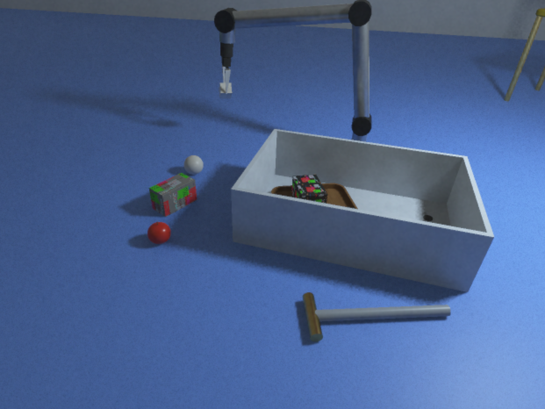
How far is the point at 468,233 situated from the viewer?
0.808m

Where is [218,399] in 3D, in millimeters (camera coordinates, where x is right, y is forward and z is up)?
(-97, 659, -347)

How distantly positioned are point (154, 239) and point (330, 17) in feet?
2.895

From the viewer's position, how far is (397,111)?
6.237 ft

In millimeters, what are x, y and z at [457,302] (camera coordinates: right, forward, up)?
(430, 865, -227)

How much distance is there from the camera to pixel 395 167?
118.3 centimetres

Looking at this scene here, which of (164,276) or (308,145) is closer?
(164,276)

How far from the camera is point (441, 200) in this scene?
47.31 inches

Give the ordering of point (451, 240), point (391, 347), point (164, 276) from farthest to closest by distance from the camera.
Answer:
point (164, 276) > point (451, 240) > point (391, 347)

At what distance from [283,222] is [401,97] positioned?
4.916ft

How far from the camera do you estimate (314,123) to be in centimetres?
173.9

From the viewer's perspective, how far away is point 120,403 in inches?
25.49

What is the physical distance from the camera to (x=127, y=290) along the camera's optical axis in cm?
86.1

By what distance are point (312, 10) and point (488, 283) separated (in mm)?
958

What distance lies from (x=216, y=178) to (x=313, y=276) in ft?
1.802

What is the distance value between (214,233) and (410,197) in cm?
65.1

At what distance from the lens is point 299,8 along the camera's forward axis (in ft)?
3.986

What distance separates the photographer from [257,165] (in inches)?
42.24

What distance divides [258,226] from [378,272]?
12.81 inches

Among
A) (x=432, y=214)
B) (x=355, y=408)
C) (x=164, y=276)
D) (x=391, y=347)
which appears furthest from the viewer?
(x=432, y=214)

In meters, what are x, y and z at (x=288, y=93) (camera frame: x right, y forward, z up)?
(0.089, 2.091, 0.625)

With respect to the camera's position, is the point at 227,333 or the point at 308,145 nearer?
the point at 227,333

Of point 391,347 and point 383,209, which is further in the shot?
point 383,209
